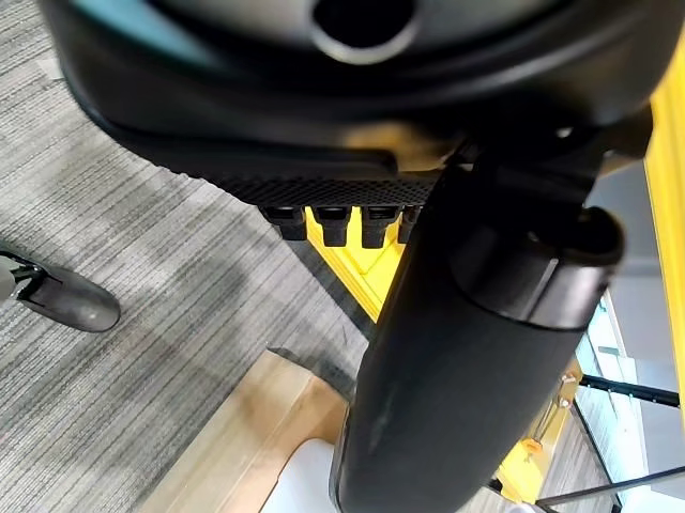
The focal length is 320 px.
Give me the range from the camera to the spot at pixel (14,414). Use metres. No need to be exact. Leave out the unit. 0.42
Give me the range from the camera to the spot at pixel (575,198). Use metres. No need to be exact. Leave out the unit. 0.05
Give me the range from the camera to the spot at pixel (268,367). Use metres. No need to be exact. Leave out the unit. 0.54
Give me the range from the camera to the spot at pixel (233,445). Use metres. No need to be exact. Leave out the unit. 0.46
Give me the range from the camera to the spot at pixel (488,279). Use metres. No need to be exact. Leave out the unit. 0.05
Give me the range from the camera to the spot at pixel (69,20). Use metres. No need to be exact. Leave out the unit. 0.04
